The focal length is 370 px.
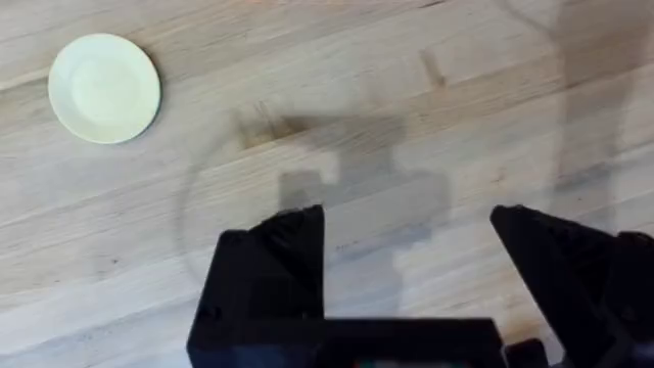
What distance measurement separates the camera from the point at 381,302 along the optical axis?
1.424ft

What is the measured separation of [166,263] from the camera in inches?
16.52

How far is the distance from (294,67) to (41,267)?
1.175ft

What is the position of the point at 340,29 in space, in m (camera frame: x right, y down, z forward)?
(0.018, -0.174, 0.408)

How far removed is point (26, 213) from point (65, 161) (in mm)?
73

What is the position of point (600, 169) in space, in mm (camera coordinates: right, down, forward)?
(322, -22, 433)

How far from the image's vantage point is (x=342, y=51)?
410 millimetres

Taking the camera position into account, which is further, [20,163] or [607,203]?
[607,203]

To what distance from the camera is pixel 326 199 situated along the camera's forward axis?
1.384ft

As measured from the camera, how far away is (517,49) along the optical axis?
41.8 centimetres

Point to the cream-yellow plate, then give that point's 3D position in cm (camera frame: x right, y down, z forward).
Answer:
(105,88), at (-23.5, -10.7, 40.0)

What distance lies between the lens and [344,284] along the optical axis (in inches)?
16.95

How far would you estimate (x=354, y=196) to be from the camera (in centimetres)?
42.3

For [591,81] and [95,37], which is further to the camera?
[591,81]

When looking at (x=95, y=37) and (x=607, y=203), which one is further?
(x=607, y=203)

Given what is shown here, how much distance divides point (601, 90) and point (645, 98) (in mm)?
53

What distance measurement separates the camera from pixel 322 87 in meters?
0.41

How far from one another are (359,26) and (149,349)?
43.4 cm
